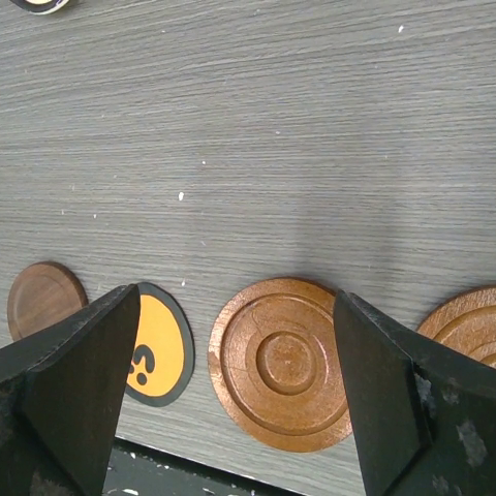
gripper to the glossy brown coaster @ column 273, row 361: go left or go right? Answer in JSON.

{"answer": "right"}

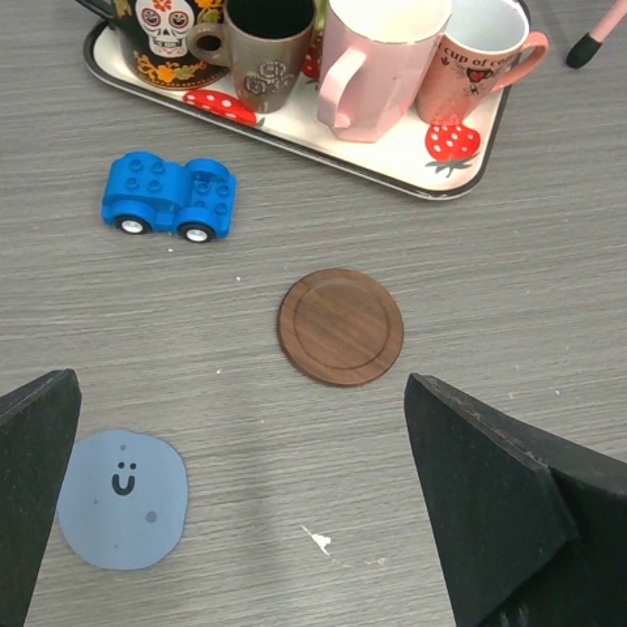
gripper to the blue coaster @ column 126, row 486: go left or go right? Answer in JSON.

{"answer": "left"}

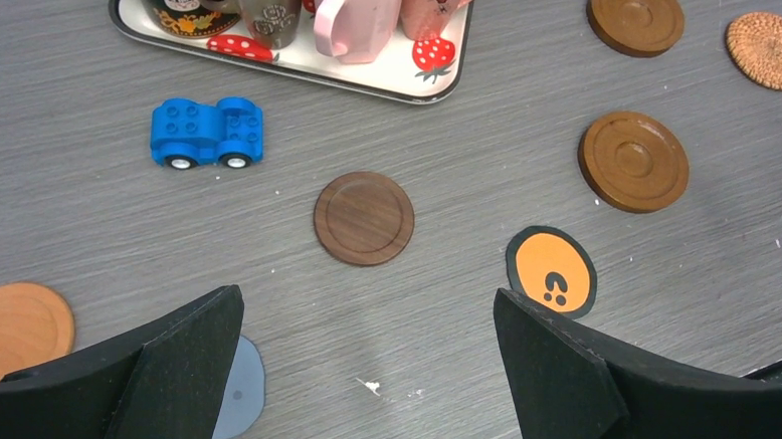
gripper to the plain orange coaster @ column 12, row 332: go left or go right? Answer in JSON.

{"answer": "left"}

